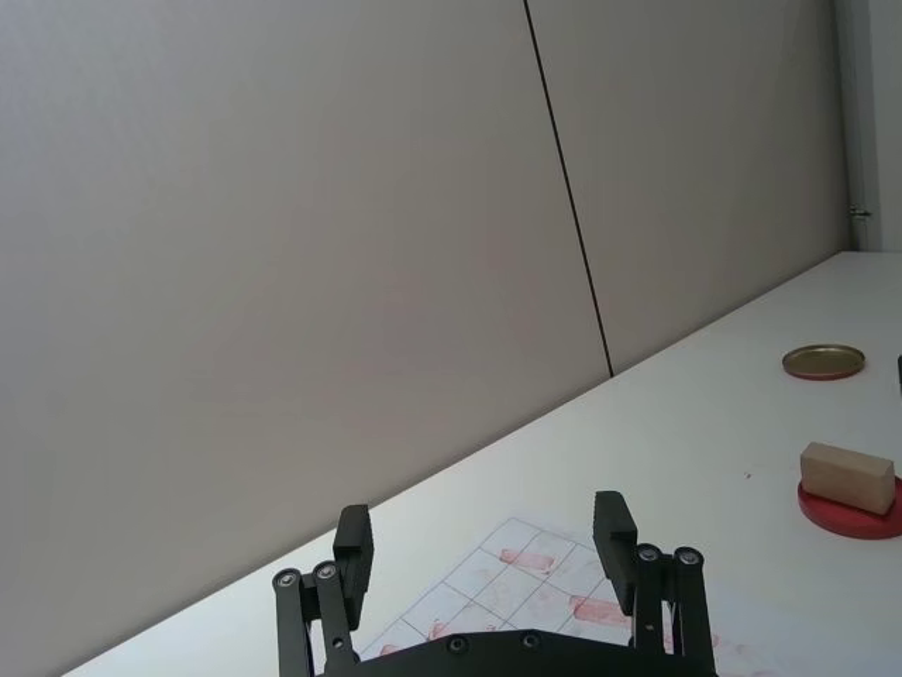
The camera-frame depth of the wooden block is 32.6 centimetres.
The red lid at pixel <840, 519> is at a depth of 33.3 centimetres.
